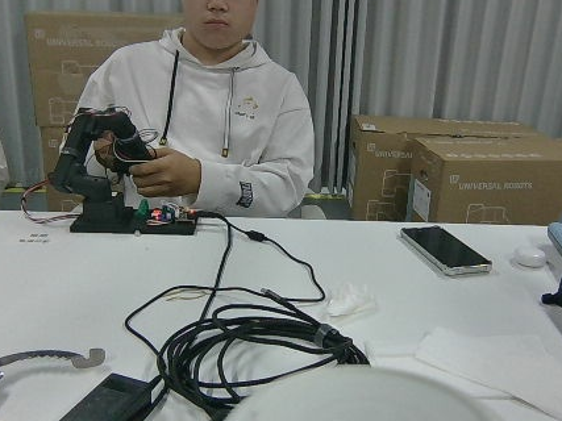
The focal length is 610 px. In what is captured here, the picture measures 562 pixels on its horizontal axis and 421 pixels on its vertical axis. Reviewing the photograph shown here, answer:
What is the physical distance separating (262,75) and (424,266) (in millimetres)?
700

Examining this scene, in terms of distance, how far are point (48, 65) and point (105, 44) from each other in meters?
0.261

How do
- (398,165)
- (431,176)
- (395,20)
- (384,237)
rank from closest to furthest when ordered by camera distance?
1. (384,237)
2. (431,176)
3. (398,165)
4. (395,20)

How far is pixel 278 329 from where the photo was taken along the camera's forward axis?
717 mm

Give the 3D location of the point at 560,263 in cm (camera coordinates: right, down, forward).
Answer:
(43.3, 8.3, 93.4)

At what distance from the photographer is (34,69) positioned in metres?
2.654

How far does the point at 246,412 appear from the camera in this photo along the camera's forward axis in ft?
0.407

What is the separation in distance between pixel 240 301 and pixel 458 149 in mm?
2033

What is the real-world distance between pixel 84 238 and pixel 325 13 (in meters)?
2.405

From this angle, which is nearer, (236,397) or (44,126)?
(236,397)

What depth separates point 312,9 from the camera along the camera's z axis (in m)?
3.068

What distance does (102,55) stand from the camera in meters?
2.673

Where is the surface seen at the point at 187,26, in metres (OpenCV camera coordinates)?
(-0.210, -0.413, 1.386)

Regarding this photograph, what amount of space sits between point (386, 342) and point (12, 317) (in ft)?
1.466

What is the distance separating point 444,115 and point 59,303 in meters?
2.820

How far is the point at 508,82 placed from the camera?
126.70 inches

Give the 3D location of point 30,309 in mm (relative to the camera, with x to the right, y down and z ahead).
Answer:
(-307, 122, 764)

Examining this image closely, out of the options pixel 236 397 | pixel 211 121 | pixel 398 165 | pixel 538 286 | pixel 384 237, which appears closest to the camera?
pixel 236 397

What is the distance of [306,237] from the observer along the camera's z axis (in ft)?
3.293

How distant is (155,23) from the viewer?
105.04 inches

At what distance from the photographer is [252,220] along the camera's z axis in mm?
1061

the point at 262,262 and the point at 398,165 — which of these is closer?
the point at 262,262

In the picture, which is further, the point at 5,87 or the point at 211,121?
the point at 5,87
